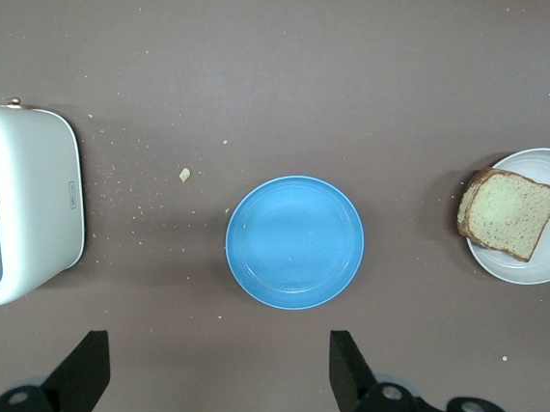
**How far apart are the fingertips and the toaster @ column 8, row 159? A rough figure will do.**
0.34 metres

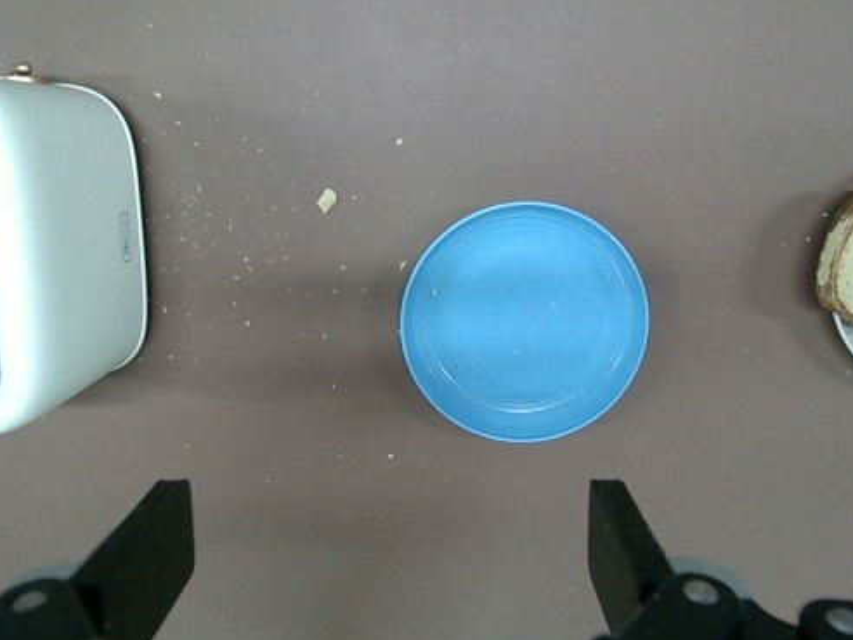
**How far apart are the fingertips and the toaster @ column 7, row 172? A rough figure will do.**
0.34 metres

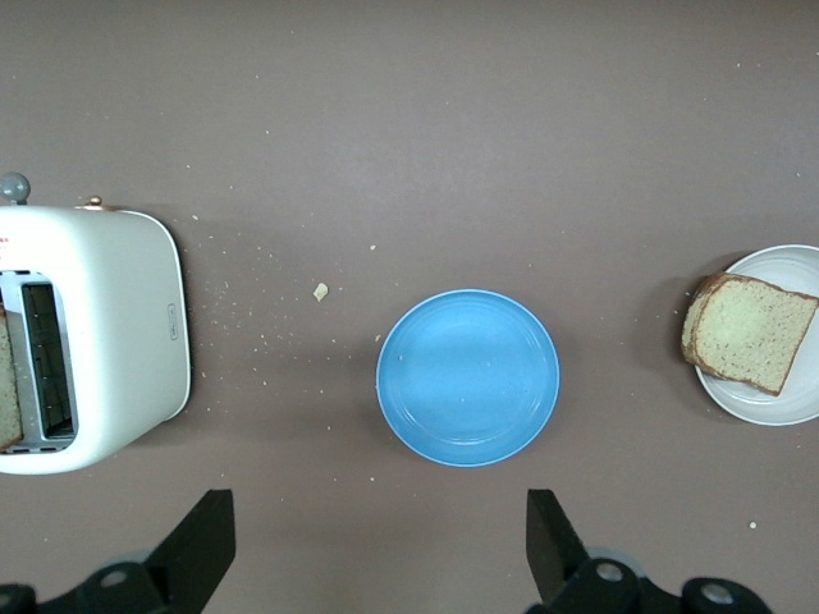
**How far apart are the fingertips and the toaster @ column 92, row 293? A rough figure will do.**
0.35 metres

